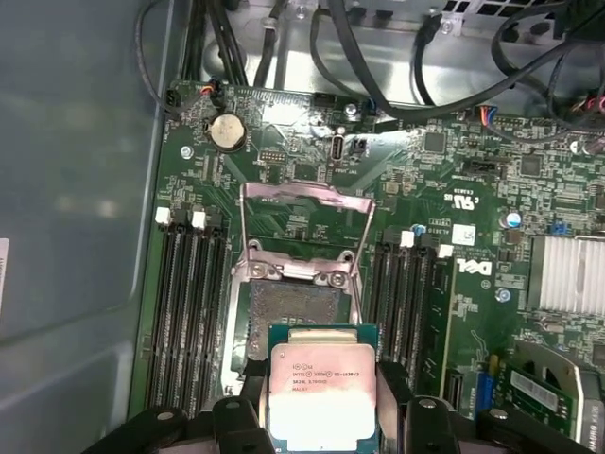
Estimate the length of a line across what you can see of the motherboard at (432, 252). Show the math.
Real span ≈ 25.4 cm
Endpoints: (149, 250), (590, 254)
Span in pixels = √((590 - 149)² + (254 - 250)²) = 441 px
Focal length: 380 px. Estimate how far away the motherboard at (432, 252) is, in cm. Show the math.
Distance from the camera = focal length × real span / span in pixels = 380 × 25.4 / 441 = 21.9 cm
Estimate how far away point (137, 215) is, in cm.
21.2
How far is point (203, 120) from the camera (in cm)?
22.6
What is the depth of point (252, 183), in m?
0.22
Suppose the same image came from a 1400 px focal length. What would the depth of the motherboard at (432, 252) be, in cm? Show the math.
Distance from the camera = focal length × real span / span in pixels = 1400 × 25.4 / 441 = 80.6 cm
